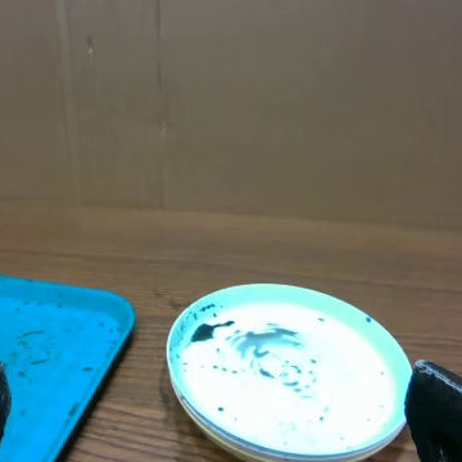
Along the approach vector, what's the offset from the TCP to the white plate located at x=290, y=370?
The white plate located at x=290, y=370: 7.1 inches.
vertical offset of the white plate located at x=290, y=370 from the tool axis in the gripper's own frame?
It's 6.5 inches down in the gripper's frame.
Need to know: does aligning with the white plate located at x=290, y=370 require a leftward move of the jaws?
No.
